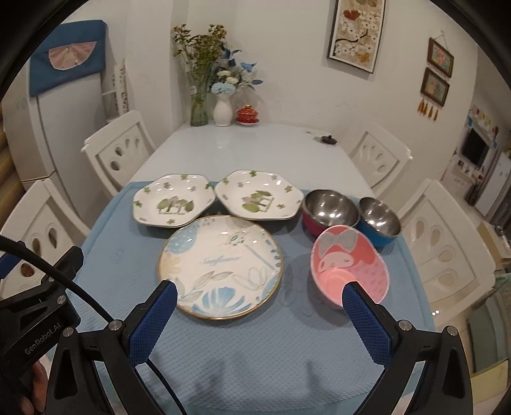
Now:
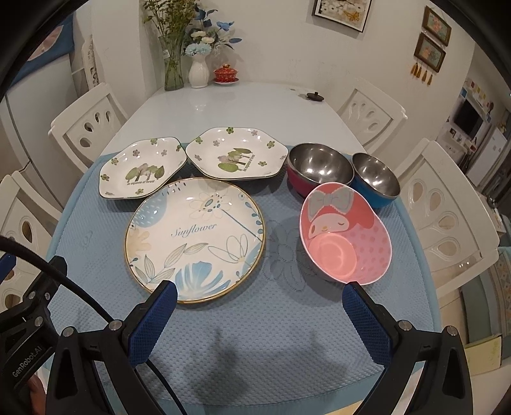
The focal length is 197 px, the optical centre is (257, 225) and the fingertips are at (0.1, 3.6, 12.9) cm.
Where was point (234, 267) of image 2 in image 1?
[254, 293]
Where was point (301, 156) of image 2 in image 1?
[314, 201]
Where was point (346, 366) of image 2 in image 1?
[347, 381]
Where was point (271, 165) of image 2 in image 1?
[288, 208]
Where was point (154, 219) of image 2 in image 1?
[185, 247]
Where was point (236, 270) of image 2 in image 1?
[256, 295]
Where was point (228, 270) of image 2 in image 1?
[249, 295]
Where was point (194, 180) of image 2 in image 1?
[222, 217]
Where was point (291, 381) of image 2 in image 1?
[297, 392]
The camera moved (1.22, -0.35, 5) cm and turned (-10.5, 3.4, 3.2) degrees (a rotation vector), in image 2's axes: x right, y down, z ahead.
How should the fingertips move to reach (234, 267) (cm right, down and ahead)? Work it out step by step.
Match in image 1: (254, 293)
Lens distortion: too large to triangulate
Estimated depth ≈ 23.9 cm
Right of the camera ≈ -2.9 cm
Down from the camera ≈ 5.2 cm
From the fingertips = (right, down, depth) - fingertips = (-2.9, 5.2, 23.9) - (0.1, 3.6, 12.9) = (-3.0, 1.6, 11.0) cm
Is that point where the fingertips would close? no
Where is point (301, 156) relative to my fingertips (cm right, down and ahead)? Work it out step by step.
Match in image 1: (314, 201)
Lens distortion: small
With the camera's turn undone = (314, 201) rotated by (10.5, -3.4, -3.2) degrees = (301, 161)
Disparity in y = 161 - 156 = 5 px, too small to triangulate
Estimated depth ≈ 32.3 cm
Right of the camera ≈ 7.7 cm
Down from the camera ≈ -12.0 cm
From the fingertips = (right, down, depth) - fingertips = (7.7, -12.0, 32.3) - (0.1, 3.6, 12.9) = (7.6, -15.6, 19.4) cm
Is that point where the fingertips would close? no
